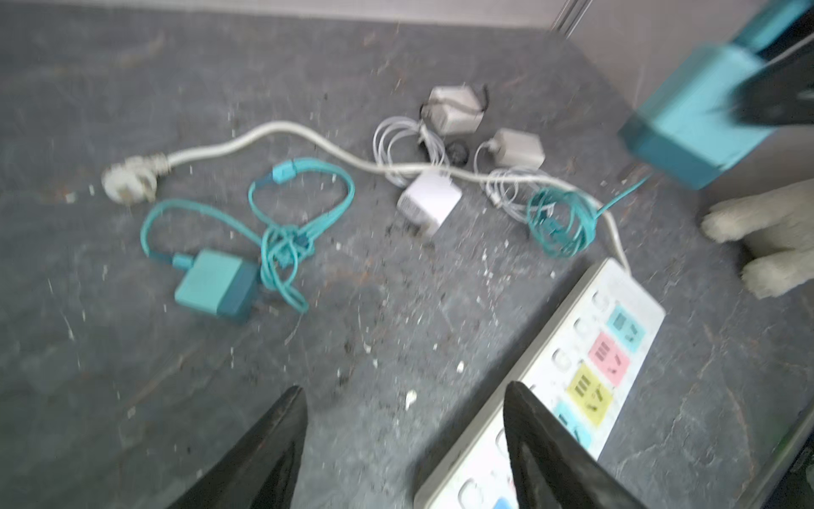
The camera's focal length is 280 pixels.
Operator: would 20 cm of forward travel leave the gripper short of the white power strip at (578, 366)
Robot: no
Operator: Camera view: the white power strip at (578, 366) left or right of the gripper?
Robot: right
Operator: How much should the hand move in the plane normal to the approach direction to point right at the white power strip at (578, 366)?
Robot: 15.1 cm to the right; 11.5 cm down
